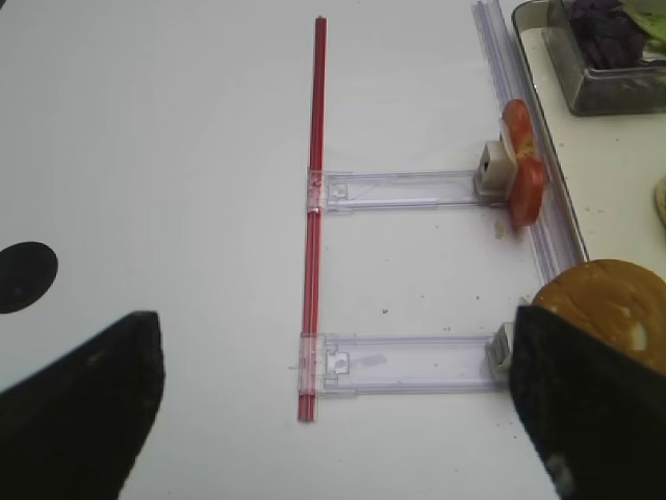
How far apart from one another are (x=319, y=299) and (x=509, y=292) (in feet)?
0.40

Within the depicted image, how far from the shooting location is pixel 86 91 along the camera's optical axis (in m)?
0.44

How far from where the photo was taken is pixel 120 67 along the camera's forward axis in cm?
45.0

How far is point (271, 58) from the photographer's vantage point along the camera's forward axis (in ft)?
1.47

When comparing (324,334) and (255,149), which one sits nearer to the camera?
(324,334)

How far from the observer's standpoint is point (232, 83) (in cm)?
43.4

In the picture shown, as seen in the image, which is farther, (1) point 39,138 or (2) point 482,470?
(1) point 39,138

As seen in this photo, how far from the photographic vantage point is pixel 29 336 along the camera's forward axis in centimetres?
32.6

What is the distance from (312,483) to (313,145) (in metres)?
0.24

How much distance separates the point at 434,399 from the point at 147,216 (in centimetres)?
23.2

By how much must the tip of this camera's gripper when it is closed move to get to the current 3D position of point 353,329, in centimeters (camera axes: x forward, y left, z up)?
(20.0, -1.1, -3.7)

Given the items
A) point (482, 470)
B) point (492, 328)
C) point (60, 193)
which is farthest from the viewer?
point (60, 193)

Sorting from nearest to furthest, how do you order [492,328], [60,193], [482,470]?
1. [482,470]
2. [492,328]
3. [60,193]

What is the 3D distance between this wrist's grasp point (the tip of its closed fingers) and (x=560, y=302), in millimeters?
191

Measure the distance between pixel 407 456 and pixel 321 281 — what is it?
0.383 feet

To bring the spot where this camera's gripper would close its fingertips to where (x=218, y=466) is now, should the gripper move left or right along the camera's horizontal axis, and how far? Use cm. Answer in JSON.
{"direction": "left", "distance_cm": 6.5}

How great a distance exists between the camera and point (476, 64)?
441 mm

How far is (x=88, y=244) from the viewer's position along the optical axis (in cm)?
35.9

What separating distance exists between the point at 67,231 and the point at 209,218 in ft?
0.33

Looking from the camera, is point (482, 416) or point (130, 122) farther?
point (130, 122)

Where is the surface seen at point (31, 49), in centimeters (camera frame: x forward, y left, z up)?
(46.6, 27.4, 16.0)

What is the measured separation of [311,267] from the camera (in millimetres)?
343

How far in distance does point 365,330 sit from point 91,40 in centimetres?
36.9

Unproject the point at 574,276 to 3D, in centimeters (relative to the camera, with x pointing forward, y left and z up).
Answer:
(27.5, -12.9, -2.7)

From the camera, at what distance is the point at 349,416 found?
29.5cm

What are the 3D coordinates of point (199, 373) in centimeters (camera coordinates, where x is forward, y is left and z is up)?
(31.0, 8.2, -8.9)

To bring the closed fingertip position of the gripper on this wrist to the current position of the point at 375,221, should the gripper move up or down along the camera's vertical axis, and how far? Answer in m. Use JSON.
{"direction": "up", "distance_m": 0.032}
